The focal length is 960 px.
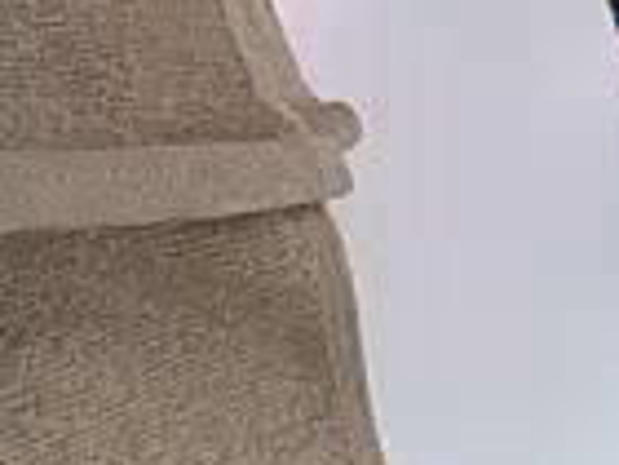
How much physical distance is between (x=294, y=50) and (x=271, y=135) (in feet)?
0.15

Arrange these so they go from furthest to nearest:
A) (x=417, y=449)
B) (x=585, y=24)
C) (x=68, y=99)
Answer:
(x=585, y=24)
(x=417, y=449)
(x=68, y=99)

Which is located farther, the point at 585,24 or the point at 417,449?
the point at 585,24

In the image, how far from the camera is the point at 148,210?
226 millimetres

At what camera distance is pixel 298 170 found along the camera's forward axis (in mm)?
260

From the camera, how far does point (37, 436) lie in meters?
0.21

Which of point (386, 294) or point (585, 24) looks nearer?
point (386, 294)

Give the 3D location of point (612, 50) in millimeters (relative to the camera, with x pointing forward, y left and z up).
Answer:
(418, -132, 80)

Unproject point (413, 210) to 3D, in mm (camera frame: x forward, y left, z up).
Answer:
(317, -34, 8)

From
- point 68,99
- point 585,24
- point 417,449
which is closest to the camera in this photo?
point 68,99

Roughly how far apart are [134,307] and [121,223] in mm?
24

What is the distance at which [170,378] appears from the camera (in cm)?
23.6

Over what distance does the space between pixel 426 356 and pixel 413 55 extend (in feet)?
0.34

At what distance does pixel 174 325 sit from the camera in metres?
0.24

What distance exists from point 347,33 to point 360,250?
0.07 meters

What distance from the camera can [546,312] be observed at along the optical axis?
349mm

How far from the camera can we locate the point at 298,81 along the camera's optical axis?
0.937 feet

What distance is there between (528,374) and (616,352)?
5.4cm

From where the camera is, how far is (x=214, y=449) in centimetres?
23.8

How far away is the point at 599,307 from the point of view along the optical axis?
1.210ft

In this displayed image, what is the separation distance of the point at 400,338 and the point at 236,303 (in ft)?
0.22

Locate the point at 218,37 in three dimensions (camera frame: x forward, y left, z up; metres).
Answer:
(0.264, 0.025, 0.054)
